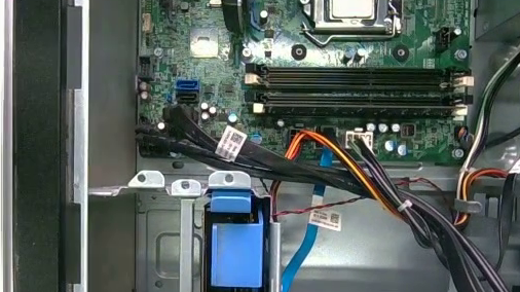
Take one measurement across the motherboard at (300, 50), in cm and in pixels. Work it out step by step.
Actual span ≈ 24.7 cm
Edges: (139, 50), (470, 50)
Apparent span = 470 − 139 = 331 px
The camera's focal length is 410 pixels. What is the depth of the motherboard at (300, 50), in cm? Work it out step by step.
Depth = focal length × actual span ÷ apparent span = 410 × 24.7 ÷ 331 = 30.6 cm
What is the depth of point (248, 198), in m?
0.165
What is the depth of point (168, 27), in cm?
30.7
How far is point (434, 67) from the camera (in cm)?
30.0
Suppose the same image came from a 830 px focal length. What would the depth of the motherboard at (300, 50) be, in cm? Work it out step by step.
Depth = focal length × actual span ÷ apparent span = 830 × 24.7 ÷ 331 = 61.9 cm
